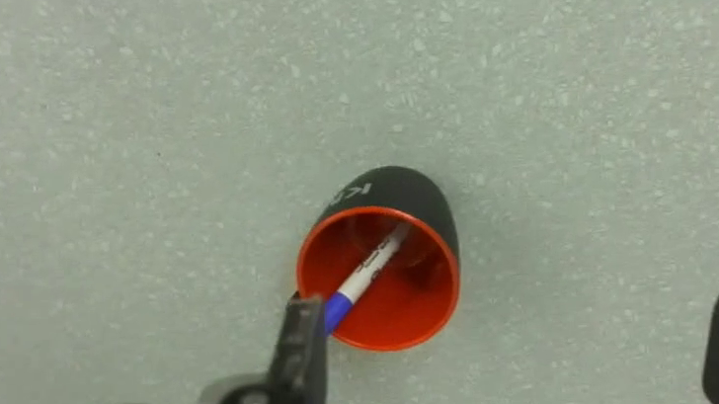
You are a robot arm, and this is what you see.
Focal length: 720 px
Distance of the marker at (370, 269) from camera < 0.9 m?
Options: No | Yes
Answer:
Yes
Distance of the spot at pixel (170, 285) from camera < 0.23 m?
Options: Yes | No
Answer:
No
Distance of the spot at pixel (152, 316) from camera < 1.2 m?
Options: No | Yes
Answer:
Yes
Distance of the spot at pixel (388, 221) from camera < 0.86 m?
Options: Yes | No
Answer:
Yes
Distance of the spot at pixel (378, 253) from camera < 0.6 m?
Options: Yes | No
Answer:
Yes
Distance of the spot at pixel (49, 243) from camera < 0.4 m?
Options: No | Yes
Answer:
No
